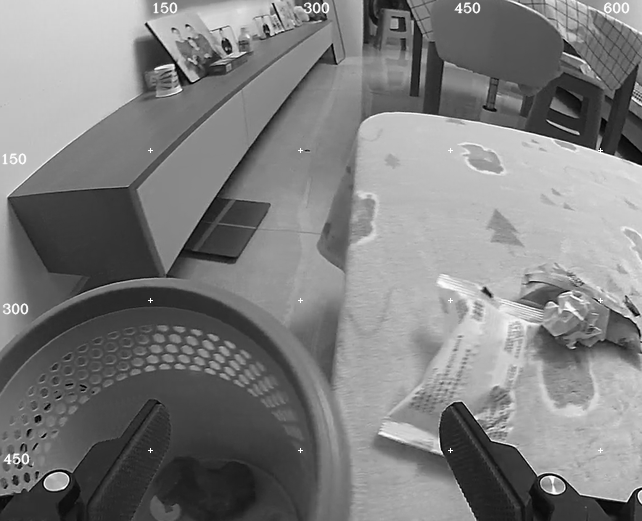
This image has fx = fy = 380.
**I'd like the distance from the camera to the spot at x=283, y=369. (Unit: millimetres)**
around 204 mm

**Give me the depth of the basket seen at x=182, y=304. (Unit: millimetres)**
around 245 mm

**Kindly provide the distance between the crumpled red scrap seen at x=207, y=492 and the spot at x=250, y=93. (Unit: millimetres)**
around 988 mm

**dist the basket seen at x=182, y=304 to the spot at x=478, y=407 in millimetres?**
around 196 mm

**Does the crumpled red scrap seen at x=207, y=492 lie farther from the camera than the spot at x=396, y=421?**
yes

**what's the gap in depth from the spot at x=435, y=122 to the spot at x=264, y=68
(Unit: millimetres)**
around 556 mm

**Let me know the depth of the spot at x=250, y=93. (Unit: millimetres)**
around 997 mm

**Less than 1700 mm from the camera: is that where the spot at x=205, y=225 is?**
yes

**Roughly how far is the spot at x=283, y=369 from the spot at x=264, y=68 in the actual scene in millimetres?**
around 1119 mm

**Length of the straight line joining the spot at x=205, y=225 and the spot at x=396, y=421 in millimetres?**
around 967 mm

